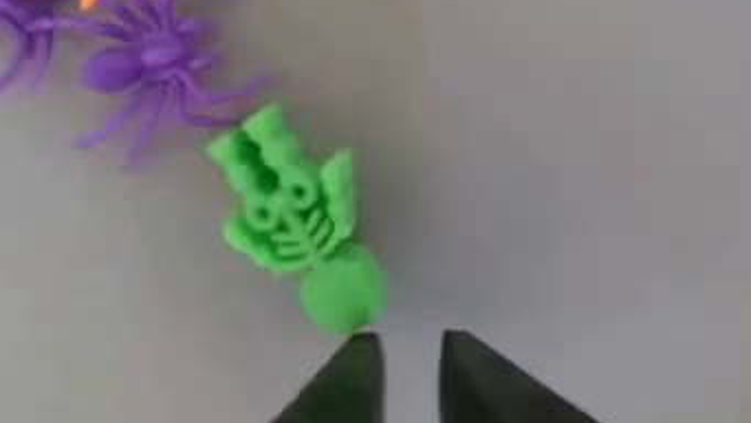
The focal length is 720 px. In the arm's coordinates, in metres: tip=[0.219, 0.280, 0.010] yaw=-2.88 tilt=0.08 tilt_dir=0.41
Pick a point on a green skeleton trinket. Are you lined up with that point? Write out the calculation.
Green skeleton trinket: at (289, 221)
Where the gripper would land: (420, 314)
Error right in the image ≈ -0.021 m
Error up in the image ≈ 0.019 m
Image right, in the arm's axes = (cos(yaw), sin(yaw)) = (cos(-2.88), sin(-2.88)) = (-0.966, -0.259)
Image up, in the arm's axes = (-sin(yaw), cos(yaw)) = (0.259, -0.966)
Move = error right · image right + error up · image up = -0.021 · (-0.966, -0.259) + 0.019 · (0.259, -0.966) = (0.025, -0.013) m
Target = tip + move = (0.219, 0.280) + (0.025, -0.013) = (0.244, 0.267) m
Length of the move = √(0.025² + (-0.013)²) = 0.028 m
Lined up (within 0.02 m)? 0.028 ≥ 0.02, so no
